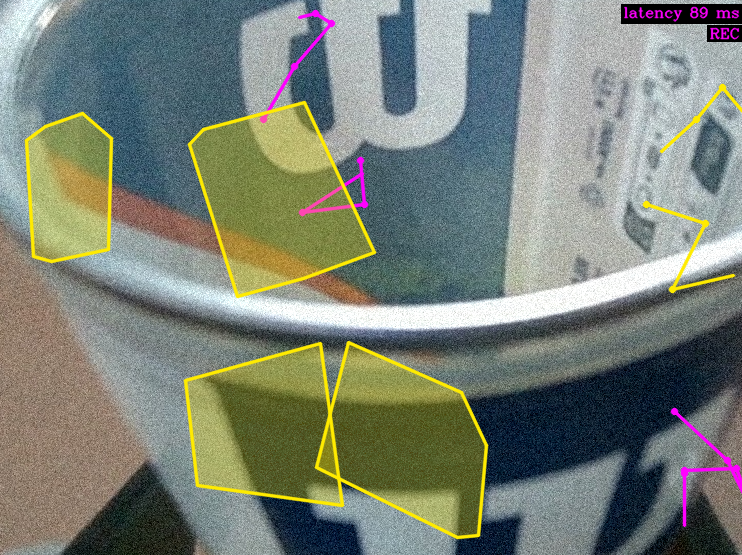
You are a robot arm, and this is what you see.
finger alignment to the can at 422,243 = 0.1 centimetres to the right; 5.7 centimetres up
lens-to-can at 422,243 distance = 14.9 centimetres
